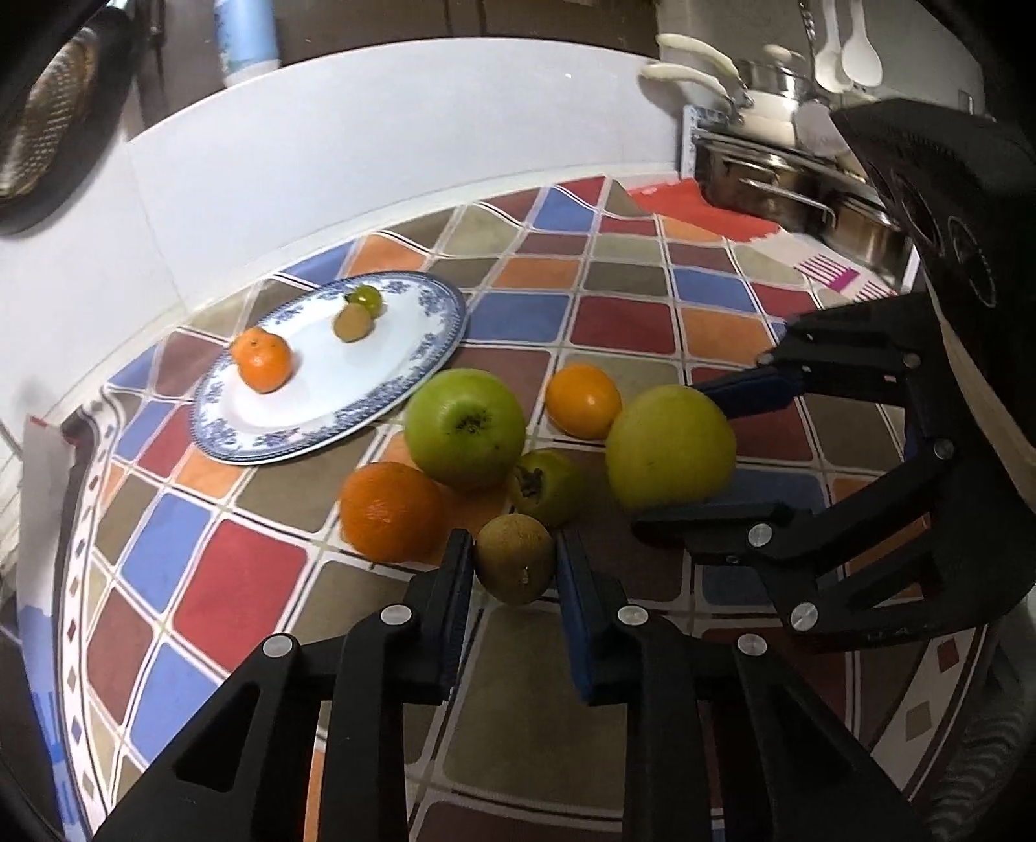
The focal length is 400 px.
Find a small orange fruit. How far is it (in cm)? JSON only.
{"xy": [583, 400], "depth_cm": 17.3}
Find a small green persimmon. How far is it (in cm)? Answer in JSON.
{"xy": [546, 486], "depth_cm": 14.4}
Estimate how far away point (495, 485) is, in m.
0.17
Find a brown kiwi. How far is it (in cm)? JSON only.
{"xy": [517, 557], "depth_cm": 11.4}
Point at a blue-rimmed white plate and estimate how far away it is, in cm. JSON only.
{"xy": [415, 370], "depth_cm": 21.8}
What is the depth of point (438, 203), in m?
0.37
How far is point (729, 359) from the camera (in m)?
0.22
